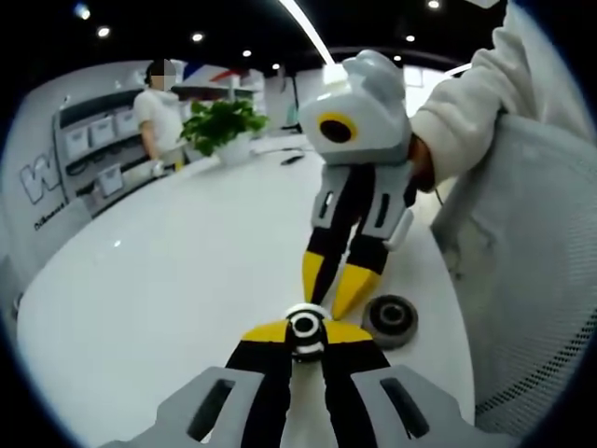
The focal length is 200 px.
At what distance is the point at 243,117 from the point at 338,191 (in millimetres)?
642

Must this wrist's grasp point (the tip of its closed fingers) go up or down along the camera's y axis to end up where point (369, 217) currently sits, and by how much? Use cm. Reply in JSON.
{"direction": "up", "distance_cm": 6.8}

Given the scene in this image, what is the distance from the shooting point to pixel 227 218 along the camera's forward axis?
12.62 inches

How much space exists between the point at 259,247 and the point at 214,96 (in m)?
3.491

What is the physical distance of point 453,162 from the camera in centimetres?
16.3

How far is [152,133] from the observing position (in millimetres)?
867

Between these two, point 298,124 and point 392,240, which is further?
point 298,124

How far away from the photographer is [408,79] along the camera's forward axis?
3195mm

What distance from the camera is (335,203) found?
16.3 centimetres

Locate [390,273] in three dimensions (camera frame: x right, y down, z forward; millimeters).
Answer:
(85, 43, 178)

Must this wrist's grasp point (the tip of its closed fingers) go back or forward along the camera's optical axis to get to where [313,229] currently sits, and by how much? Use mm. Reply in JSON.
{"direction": "forward", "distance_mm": 53}

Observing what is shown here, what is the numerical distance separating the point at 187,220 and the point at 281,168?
1.084 feet

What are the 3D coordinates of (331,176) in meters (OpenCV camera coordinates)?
(0.026, -0.047, 0.174)

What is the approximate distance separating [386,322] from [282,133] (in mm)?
2125

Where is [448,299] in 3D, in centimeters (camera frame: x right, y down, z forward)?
(13.2, 6.3, 13.7)

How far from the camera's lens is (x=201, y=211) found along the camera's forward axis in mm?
364

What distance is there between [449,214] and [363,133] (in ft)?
0.621

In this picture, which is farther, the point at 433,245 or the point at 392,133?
the point at 433,245

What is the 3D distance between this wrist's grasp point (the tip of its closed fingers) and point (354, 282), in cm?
4.1

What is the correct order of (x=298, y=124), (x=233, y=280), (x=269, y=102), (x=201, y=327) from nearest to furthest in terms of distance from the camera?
(x=201, y=327) < (x=233, y=280) < (x=298, y=124) < (x=269, y=102)

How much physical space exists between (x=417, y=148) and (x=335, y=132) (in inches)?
3.58

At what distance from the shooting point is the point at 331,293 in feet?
0.556

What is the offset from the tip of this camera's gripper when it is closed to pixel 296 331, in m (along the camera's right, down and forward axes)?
(-0.008, 0.010, 0.005)

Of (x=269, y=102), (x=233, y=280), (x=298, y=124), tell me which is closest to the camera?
(x=233, y=280)

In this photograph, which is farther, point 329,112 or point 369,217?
point 369,217

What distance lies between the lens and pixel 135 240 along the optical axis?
11.61 inches

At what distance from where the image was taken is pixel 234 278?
7.72 inches
